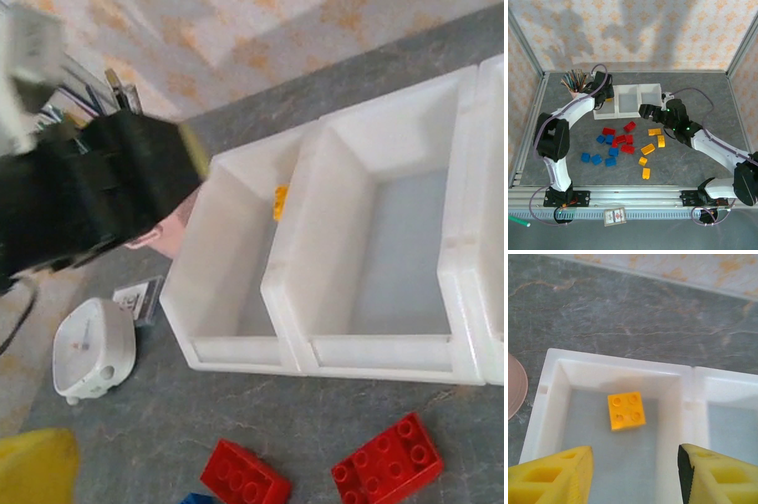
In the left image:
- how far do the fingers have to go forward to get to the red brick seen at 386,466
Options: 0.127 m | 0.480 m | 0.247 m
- 0.127 m
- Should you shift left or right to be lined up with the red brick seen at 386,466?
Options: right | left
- right
